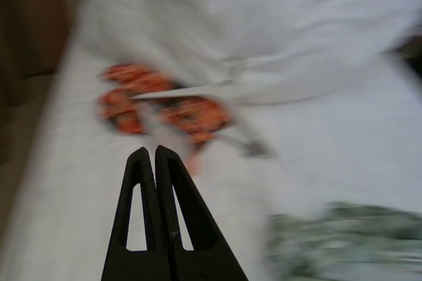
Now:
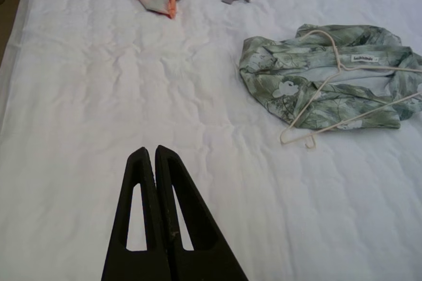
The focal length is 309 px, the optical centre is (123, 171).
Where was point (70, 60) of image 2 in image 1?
[78, 233]
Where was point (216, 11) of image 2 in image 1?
[232, 173]
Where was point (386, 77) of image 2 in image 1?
out of view
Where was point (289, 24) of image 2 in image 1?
[312, 193]
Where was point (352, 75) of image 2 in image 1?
[394, 277]
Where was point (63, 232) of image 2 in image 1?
out of view
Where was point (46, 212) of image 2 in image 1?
out of view
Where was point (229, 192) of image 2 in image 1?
out of view
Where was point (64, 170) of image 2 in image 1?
out of view
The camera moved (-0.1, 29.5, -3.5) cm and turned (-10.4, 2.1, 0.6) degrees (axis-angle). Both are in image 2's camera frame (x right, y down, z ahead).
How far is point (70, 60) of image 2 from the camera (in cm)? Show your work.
Same point in image 1: (78, 233)
Lens distortion: small
Without the rotation = (78, 233) rotated by (10.4, -2.1, -0.6) degrees = (68, 177)
Disparity in y = 177 − 60 = 117 px
Pixels from centre = 177 − 171 = 6 px
Depth = (focal length × move down − pixels from centre × move ahead) ÷ disparity = (309 × 29.5 − 6 × (-3.5)) ÷ 117 = (9115.5 − (-21)) ÷ 117 = 9136.5 ÷ 117 = 78.1 cm
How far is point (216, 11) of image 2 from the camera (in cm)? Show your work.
Same point in image 1: (232, 173)
Lens distortion: small
Without the rotation = (232, 173) rotated by (10.4, -2.1, -0.6) degrees = (221, 116)
Disparity in y = 116 − 11 = 105 px
Pixels from centre = 116 − 171 = -55 px
Depth = (focal length × move down − pixels from centre × move ahead) ÷ disparity = (309 × 29.5 − (-55) × (-3.5)) ÷ 105 = (9115.5 − 192.5) ÷ 105 = 8923 ÷ 105 = 85.0 cm
